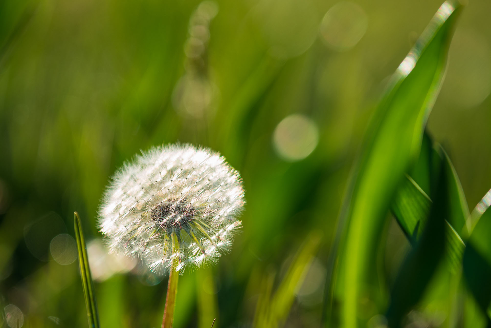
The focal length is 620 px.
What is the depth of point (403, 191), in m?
0.193
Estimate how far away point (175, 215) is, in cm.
17.7
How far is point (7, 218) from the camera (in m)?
0.266
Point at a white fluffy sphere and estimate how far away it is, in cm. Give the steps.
Position in the image: (173, 207)
Edges: (98, 224), (243, 191)
Size in pixels = √((243 - 98)² + (224 - 191)²) = 149 px
Physical size ≈ 4.3 cm
Depth = focal length × physical size / size in pixels = 620 × 4.3 / 149 = 17.9 cm
